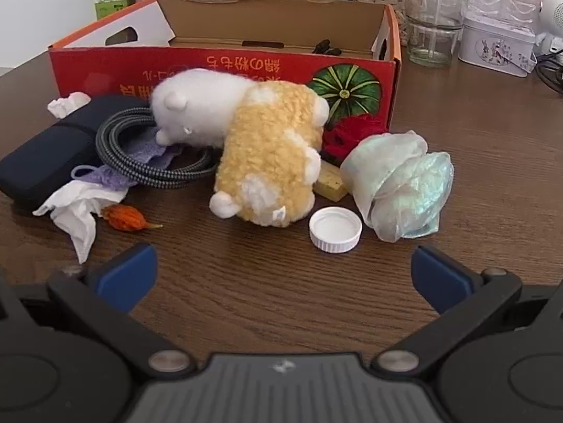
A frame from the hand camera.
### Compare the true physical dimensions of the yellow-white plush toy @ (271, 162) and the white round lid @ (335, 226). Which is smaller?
white round lid

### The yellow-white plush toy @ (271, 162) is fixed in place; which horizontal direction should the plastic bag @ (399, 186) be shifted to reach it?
left

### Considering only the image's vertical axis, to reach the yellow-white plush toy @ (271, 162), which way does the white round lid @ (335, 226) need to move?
up

